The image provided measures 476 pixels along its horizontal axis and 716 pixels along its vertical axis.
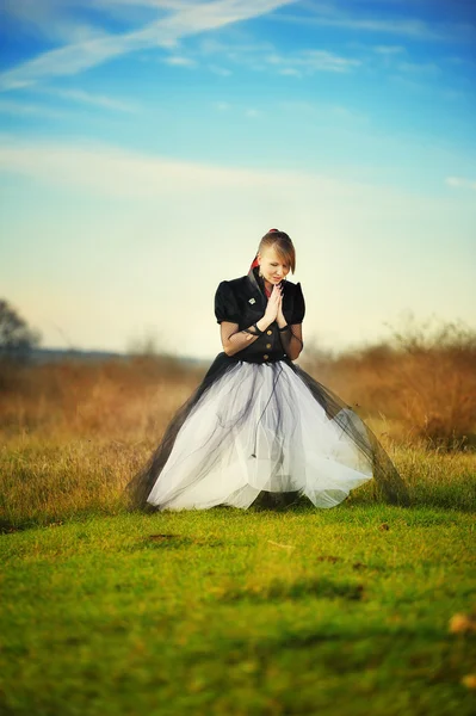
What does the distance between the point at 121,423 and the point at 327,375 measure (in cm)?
556

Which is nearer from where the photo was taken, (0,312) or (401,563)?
(401,563)

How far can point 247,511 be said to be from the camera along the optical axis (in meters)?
6.82

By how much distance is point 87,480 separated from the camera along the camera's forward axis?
8391mm

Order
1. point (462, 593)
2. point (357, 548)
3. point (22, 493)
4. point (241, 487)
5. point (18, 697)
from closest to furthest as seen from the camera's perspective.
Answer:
point (18, 697), point (462, 593), point (357, 548), point (241, 487), point (22, 493)

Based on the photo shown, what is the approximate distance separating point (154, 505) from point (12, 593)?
250 centimetres

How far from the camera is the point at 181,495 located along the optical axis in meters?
6.81

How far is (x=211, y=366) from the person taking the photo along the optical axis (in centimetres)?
711

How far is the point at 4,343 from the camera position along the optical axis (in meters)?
26.9

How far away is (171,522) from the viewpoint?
21.2 ft

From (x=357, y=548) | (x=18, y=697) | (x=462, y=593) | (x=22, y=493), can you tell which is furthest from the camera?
(x=22, y=493)

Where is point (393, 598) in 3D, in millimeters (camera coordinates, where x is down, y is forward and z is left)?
(1321, 4070, -852)

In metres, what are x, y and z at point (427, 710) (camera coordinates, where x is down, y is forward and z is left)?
(1.40, 2.94, -0.75)

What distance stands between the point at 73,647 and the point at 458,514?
438 cm

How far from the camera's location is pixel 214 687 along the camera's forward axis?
3.03 meters

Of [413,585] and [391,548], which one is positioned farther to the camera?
[391,548]

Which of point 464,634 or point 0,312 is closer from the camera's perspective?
point 464,634

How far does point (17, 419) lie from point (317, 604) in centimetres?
1698

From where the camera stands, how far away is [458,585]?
439 cm

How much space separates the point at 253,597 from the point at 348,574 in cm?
84

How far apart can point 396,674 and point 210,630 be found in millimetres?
883

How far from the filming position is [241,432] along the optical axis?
22.0ft

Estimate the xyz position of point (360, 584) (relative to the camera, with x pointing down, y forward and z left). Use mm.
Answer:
(1315, 4309, -715)
